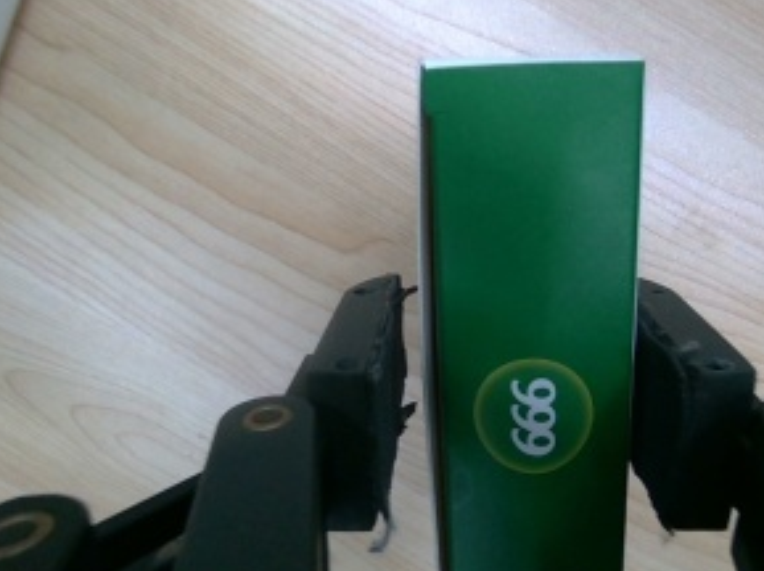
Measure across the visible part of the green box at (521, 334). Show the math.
True size ≈ 3.0 cm
Edges: (426, 334), (633, 334)
Size in the image = 633 − 426 = 207 px
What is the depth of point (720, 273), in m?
0.22
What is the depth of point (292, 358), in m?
0.23
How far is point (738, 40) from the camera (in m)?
0.20
